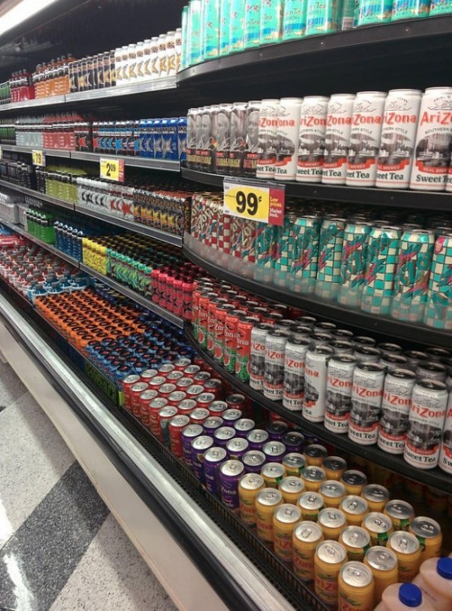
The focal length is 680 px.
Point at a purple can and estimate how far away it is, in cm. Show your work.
Location: (230, 482)
Edges: (229, 508), (231, 460)
Size in the image = sqrt((231 - 229)^2 + (508 - 460)^2) = 48 px
Actual size: about 12.8 cm
Depth = focal length * actual size / size in the image = 680 * 12.8 / 48 = 181.3 cm
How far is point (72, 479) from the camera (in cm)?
266.1
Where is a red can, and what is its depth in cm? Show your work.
Location: (177, 433)
Edges: (175, 455), (179, 414)
Size in the image = sqrt((179 - 175)^2 + (455 - 414)^2) = 41 px
Actual size: about 12.8 cm
Depth = focal length * actual size / size in the image = 680 * 12.8 / 41 = 212.3 cm
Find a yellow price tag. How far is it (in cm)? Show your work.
Location: (254, 201)
Edges: (224, 194), (283, 208)
Size in the image = sqrt((283 - 224)^2 + (208 - 194)^2) = 61 px
Actual size: about 15.4 cm
Depth = focal length * actual size / size in the image = 680 * 15.4 / 61 = 171.7 cm
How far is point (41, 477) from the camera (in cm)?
267.2
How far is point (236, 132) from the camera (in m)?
1.842
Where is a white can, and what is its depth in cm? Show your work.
Location: (397, 138)
Edges: (390, 188), (405, 89)
Size in the image = sqrt((405 - 390)^2 + (188 - 89)^2) = 100 px
Actual size: about 21.3 cm
Depth = focal length * actual size / size in the image = 680 * 21.3 / 100 = 144.8 cm
